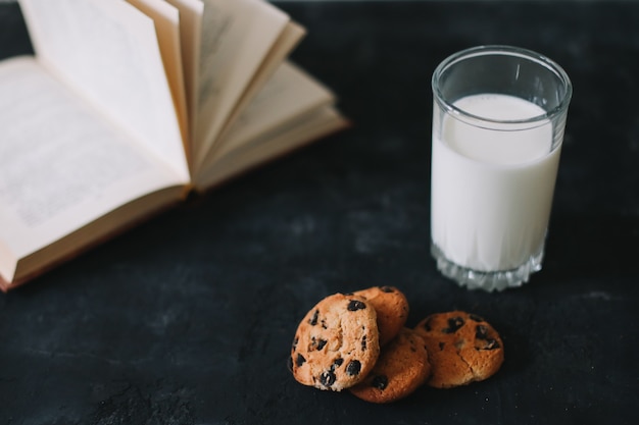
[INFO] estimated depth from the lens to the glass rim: 26.1 in
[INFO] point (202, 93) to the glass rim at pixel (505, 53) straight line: 7.5 in
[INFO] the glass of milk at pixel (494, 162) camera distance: 24.7 in
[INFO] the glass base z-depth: 26.8 in
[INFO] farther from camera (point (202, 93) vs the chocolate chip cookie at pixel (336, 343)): Point (202, 93)
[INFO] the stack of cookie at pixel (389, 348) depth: 24.4 in
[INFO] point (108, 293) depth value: 27.4 in
